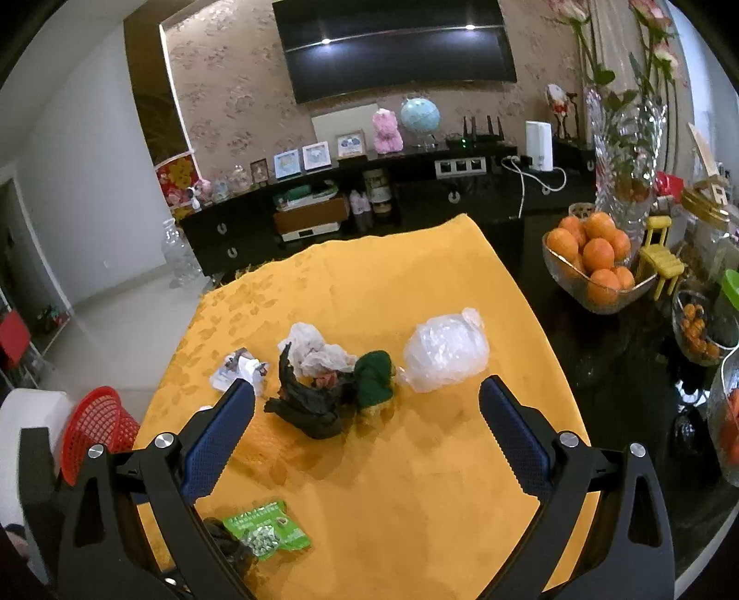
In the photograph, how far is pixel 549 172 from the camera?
1.021 metres

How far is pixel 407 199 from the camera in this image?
3.775 feet

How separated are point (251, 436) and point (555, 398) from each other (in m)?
0.276

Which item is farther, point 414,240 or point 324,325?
point 414,240

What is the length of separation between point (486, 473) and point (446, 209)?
1150 millimetres

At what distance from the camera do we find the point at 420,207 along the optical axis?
116.6 centimetres

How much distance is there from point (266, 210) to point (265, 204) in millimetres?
30

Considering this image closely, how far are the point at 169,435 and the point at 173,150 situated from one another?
1.975 m

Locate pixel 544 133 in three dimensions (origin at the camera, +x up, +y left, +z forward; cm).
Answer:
(76.2, -79.2, 92.5)

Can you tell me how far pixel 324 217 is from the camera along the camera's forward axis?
1.295 metres

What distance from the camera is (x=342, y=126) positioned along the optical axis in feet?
4.410

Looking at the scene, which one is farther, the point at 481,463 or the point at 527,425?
the point at 481,463

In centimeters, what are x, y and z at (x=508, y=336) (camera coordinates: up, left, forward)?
(-3.6, -15.6, 28.8)

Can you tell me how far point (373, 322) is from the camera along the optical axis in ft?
1.188

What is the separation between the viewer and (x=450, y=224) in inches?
21.47

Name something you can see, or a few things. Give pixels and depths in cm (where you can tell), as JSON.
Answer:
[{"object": "tall vase", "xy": [623, 138]}, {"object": "globe", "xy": [419, 117], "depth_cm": 105.8}, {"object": "dark curved television", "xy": [396, 44]}, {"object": "long black cabinet", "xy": [415, 196], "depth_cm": 114.1}, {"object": "pink plush toy", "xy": [386, 130], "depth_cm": 104.3}, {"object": "clear plastic wad", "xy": [445, 350]}]

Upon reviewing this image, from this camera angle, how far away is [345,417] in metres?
0.251
